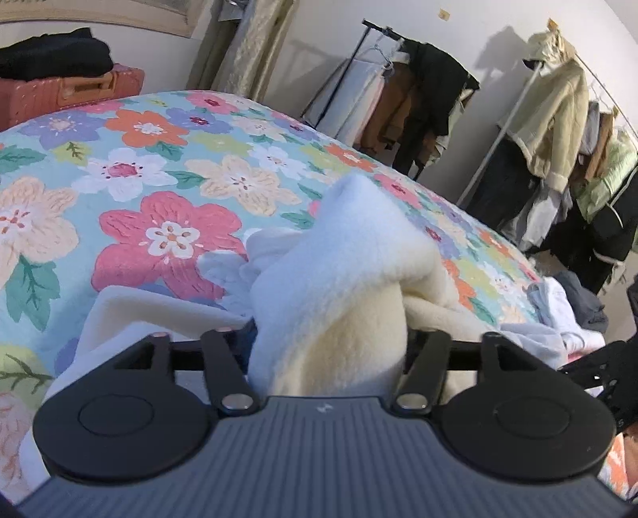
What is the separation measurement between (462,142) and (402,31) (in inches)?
28.58

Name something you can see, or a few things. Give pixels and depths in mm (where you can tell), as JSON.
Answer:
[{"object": "cream fleece garment", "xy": [342, 279]}, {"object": "red suitcase", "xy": [60, 94]}, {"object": "floral bedspread", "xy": [160, 167], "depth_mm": 355}]

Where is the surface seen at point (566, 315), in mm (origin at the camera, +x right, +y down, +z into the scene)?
(610, 177, 541)

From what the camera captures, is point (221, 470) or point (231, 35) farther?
point (231, 35)

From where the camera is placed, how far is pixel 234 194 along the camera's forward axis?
0.391 m

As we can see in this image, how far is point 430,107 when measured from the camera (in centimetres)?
115.8

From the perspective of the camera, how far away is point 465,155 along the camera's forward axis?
4.954 feet

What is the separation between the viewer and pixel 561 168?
994 millimetres

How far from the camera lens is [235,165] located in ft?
1.529

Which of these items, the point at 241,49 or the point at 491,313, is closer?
the point at 491,313

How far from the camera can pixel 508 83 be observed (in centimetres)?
131.8

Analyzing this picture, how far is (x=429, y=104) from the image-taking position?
115.4 cm

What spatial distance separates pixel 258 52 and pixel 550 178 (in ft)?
4.888

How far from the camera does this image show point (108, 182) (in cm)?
28.2

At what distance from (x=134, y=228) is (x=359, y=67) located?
1.242 meters

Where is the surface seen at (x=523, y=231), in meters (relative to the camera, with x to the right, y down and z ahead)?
(1.135, -0.076, 1.400)

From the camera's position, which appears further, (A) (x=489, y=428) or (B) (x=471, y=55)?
(B) (x=471, y=55)

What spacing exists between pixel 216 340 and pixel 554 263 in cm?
211.2
